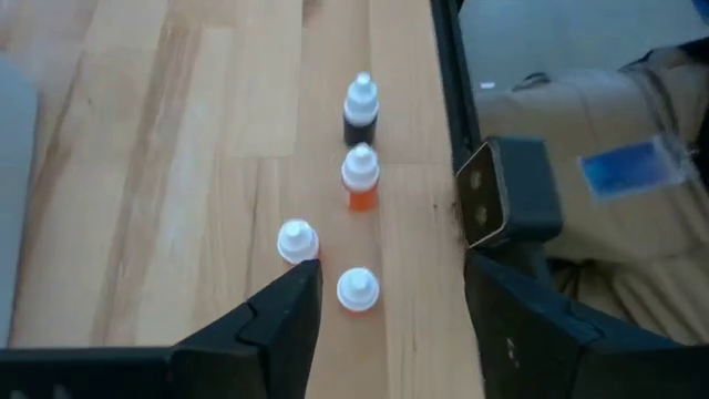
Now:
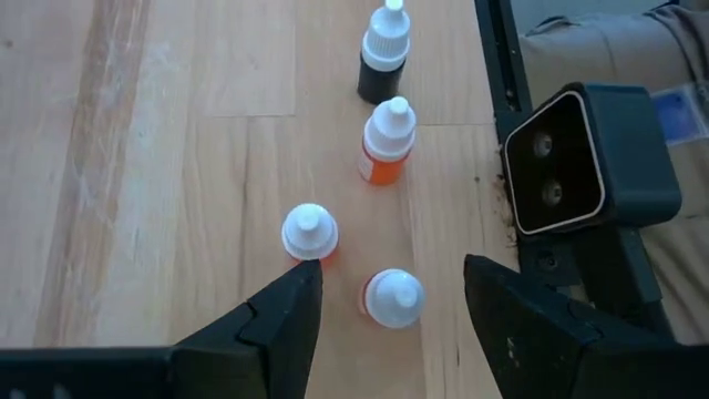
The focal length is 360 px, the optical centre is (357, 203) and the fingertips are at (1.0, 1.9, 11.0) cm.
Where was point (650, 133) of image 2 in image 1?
[542, 173]
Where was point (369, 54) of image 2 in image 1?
[348, 114]
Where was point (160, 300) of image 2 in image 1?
[186, 293]
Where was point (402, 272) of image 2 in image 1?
[373, 277]
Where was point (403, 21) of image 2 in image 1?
[371, 91]
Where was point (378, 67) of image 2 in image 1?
[354, 123]
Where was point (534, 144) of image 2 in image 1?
[471, 179]
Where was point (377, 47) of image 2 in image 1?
[353, 109]
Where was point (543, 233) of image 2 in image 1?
[480, 247]
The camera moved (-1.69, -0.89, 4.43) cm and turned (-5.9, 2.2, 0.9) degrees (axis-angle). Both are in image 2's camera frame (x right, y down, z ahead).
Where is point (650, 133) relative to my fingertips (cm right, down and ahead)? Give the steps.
In image 1: (542, 173)
Lens distortion: small
Without the rotation = (542, 173) rotated by (5.9, -2.2, -0.9) degrees = (527, 133)
Shift in x = 527 - 650 = -123 px
Pixels from centre = 527 - 357 = 170 px
Depth = (focal length * move right - pixels from centre * move ahead) / shift = (360 * (-1.69) - 170 * 4.43) / (-123) = (-608.4 - 753.1) / (-123) = -1361.5 / (-123) = 11.1 cm
Right of the camera: about 9.2 cm
Down from the camera: about -2.2 cm
From the fingertips = (right, down, depth) - fingertips = (9.2, -2.2, 11.1) - (1.0, 1.9, 11.0) = (8.2, -4.1, 0.1) cm
Would closing now pinch that exact spot? no
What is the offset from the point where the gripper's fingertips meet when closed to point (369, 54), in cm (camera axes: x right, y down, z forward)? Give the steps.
In image 1: (348, 114)
Lens distortion: small
Without the rotation = (348, 114) rotated by (5.9, -2.2, -0.9) degrees = (332, 74)
Shift in x = 332 - 369 = -37 px
Pixels from centre = 332 - 357 = -25 px
Depth = (focal length * move right - pixels from centre * move ahead) / shift = (360 * (-1.69) - (-25) * 4.43) / (-37) = (-608.4 - (-110.75)) / (-37) = -497.65 / (-37) = 13.4 cm
Right of the camera = (x - centre x) * depth / focal length = (369 - 357) * 13.4 / 360 = 0.4 cm
Down from the camera = (y - centre y) * depth / focal length = (54 - 203) * 13.4 / 360 = -5.5 cm
From the fingertips = (right, down, depth) - fingertips = (0.4, -5.5, 13.4) - (1.0, 1.9, 11.0) = (-0.6, -7.4, 2.4) cm
Would closing now pinch that exact spot? no
